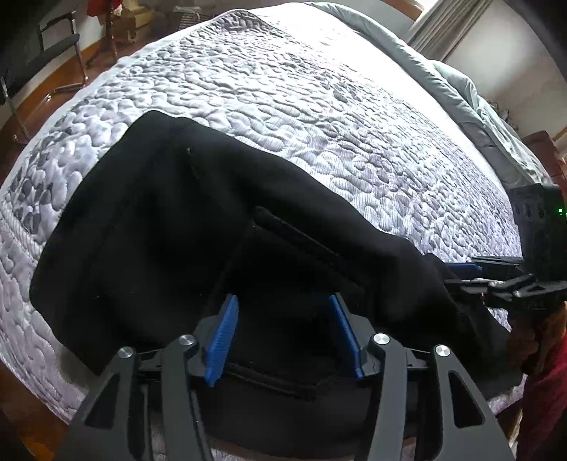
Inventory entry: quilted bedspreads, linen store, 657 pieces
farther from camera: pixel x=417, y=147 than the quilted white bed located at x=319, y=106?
yes
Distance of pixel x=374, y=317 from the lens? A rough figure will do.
Around 13 cm.
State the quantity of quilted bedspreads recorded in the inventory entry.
657 pieces
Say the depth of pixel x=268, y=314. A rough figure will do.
That's 12 cm.
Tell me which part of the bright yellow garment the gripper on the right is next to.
The garment is black, not yellow; the gripper is by its far right part.
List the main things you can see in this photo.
I can see a dark garment on a quilted bed, black grippers, a chair, a curtain and part of a person's arm in a red sleeve.
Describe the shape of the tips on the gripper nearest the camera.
They are narrow, elongated strips that angle towards each other.
